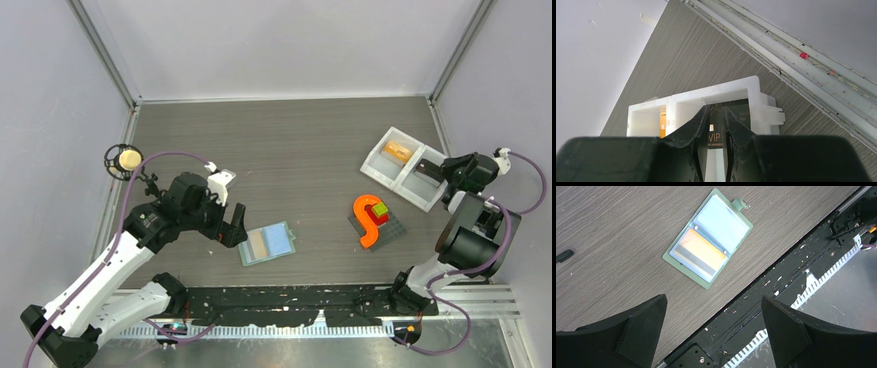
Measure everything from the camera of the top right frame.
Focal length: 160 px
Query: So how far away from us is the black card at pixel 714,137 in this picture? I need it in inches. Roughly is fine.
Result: The distance between the lens and the black card at pixel 714,137 is 8 in.
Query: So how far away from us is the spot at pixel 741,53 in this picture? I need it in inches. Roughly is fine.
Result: Measured from the camera, the spot at pixel 741,53 is 10 in away.
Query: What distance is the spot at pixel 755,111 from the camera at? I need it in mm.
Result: The estimated depth of the spot at pixel 755,111 from the camera is 141 mm.
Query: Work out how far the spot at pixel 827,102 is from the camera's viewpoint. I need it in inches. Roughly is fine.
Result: The camera sees the spot at pixel 827,102 at a depth of 7 in.
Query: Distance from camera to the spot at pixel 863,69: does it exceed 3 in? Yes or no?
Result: yes
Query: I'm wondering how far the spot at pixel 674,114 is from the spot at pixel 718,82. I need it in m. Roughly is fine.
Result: In the real scene, the spot at pixel 718,82 and the spot at pixel 674,114 are separated by 0.10 m, point to point.
